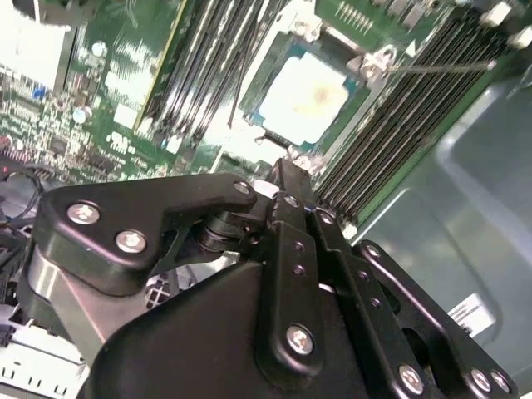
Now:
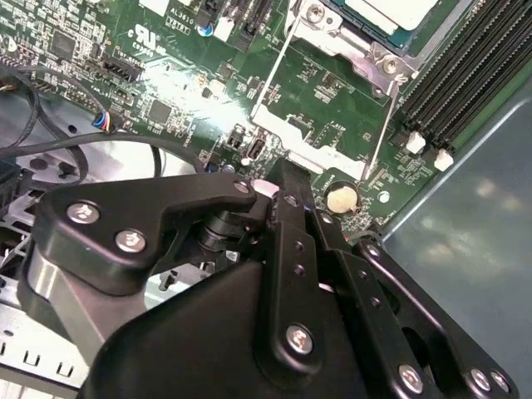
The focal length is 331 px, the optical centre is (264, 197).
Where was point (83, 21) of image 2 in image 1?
[73, 130]
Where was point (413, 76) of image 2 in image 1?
[323, 169]
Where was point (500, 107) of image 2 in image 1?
[393, 190]
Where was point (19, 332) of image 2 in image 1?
[25, 362]
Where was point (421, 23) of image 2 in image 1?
[322, 136]
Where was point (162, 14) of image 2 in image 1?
[131, 127]
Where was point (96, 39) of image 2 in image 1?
[83, 142]
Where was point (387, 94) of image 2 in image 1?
hidden
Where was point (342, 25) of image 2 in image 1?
[265, 136]
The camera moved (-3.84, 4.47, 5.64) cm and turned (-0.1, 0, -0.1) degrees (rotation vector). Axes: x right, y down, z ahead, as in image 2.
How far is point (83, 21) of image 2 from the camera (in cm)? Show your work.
Match in image 1: (73, 130)
Lens distortion: small
With the camera's turn undone = (73, 130) rotated by (0.1, 0, 0.1) degrees = (73, 129)
Disparity in y = 129 − 21 = 108 px
Pixels from centre = 129 − 197 = -68 px
Depth = (focal length × move down − pixels from centre × move ahead) / disparity = (331 × 4.47 − (-68) × 5.64) / 108 = (1479.57 − (-383.52)) / 108 = 1863.09 / 108 = 17.3 cm
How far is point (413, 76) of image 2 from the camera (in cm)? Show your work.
Match in image 1: (323, 169)
Lens distortion: small
With the camera's turn undone = (323, 169) rotated by (0.1, 0, 0.1) degrees = (323, 169)
Disparity in y = 169 − 76 = 93 px
Pixels from centre = 169 − 197 = -28 px
Depth = (focal length × move down − pixels from centre × move ahead) / disparity = (331 × 4.47 − (-28) × 5.64) / 93 = (1479.57 − (-157.92)) / 93 = 1637.49 / 93 = 17.6 cm
